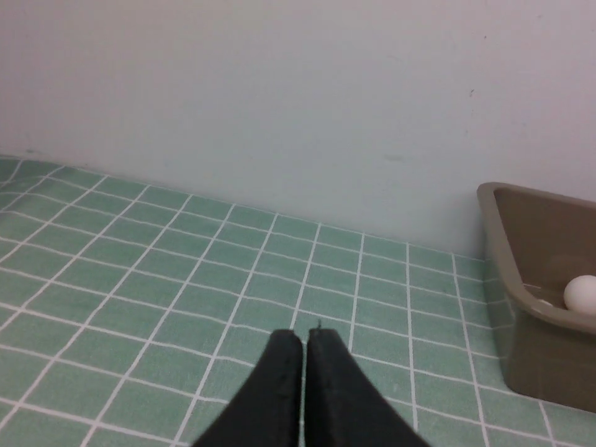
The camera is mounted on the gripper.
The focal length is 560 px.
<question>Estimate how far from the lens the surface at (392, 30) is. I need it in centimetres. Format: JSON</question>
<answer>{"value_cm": 52.1}</answer>
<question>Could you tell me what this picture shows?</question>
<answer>A green surface marked with a grid of pale lines stands before a plain light wall, with a brown open container holding a rounded whitish object at the right and dark gripper fingers at the bottom.</answer>
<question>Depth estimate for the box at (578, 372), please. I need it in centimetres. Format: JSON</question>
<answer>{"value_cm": 39.4}</answer>
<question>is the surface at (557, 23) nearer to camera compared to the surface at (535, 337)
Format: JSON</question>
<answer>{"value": false}</answer>
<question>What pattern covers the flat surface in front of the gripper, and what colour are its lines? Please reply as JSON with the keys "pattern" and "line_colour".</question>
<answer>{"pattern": "grid", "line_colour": "white"}</answer>
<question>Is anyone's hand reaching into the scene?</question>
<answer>No, there is no human hand in view.</answer>
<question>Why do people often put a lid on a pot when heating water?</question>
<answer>A lid traps heat and steam, so the water boils sooner.</answer>
